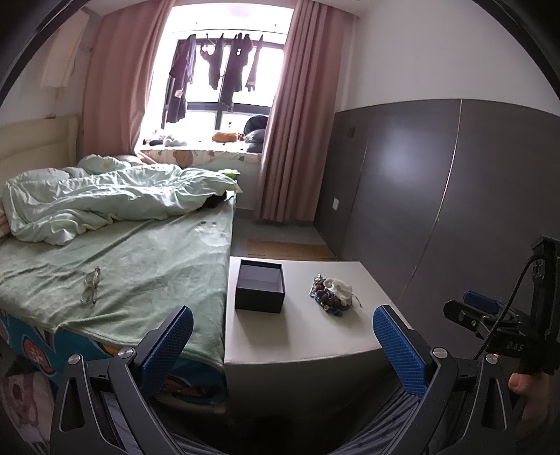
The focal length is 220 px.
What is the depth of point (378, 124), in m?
1.116
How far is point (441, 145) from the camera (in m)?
0.668
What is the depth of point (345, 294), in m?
0.500
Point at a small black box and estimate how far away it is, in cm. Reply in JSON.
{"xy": [259, 289], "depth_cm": 45.0}
